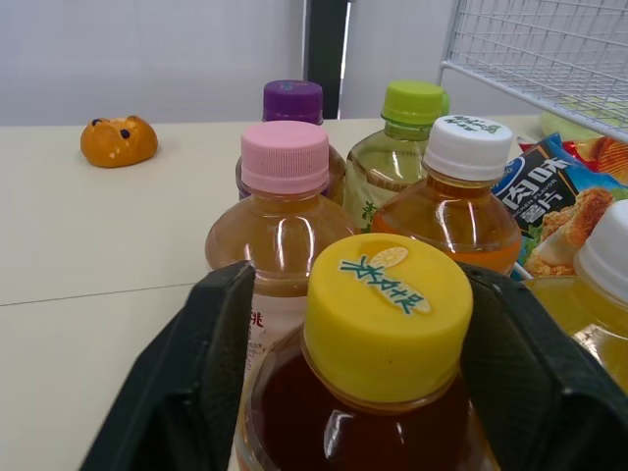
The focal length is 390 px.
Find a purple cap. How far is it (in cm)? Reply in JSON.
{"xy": [290, 100], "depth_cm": 18.0}
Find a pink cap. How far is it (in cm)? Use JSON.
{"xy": [285, 152], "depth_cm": 12.1}
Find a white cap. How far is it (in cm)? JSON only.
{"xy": [467, 149], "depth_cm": 13.4}
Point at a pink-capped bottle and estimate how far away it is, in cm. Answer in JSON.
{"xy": [280, 228], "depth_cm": 13.6}
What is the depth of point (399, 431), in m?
0.078
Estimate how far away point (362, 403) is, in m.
0.075
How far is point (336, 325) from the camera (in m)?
0.070
